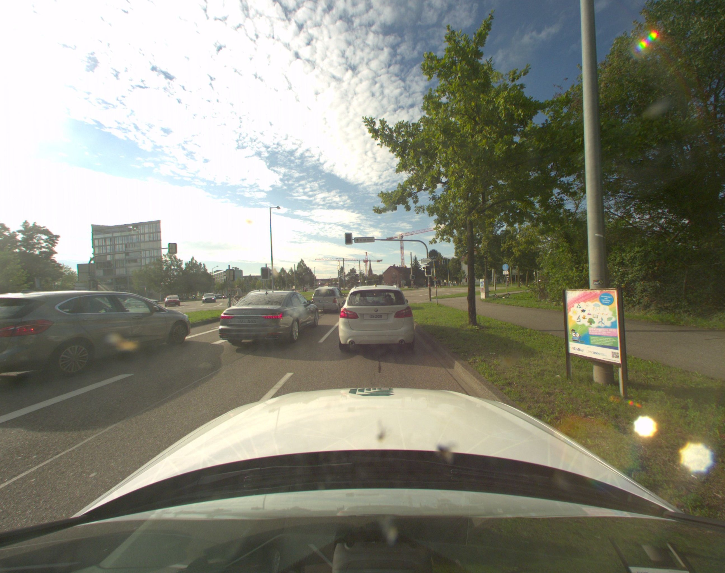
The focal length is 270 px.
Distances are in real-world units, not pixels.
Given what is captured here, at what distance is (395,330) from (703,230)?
340 inches

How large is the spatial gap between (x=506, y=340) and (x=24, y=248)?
74.4m

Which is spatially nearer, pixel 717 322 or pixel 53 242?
pixel 717 322

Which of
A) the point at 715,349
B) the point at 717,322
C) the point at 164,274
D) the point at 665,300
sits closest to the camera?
the point at 715,349

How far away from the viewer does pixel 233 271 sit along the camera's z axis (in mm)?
22084

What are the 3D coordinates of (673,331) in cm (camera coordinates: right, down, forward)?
(680, 103, 602)

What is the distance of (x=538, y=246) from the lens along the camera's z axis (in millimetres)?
11006

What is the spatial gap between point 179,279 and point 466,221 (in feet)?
258

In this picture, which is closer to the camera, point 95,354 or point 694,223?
point 95,354

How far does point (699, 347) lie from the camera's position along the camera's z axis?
4838 mm

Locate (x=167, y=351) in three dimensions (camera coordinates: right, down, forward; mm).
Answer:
(-5054, 1656, 6837)

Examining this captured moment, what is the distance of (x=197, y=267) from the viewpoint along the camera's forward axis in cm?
7712

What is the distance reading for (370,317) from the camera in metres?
6.01

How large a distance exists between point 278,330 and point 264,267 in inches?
625

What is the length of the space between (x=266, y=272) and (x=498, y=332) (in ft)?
60.7

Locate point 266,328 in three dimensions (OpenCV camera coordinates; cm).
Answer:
(-247, 106, 667)

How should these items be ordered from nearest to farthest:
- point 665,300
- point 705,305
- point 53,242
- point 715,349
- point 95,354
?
point 715,349 < point 95,354 < point 705,305 < point 665,300 < point 53,242

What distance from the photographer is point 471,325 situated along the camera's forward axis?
7842 mm

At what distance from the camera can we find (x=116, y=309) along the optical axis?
5921 mm

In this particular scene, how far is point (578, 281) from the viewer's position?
10236 mm

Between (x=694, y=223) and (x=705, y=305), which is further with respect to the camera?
(x=694, y=223)

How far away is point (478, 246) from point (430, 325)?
28.4 metres

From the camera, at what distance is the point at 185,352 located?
658cm
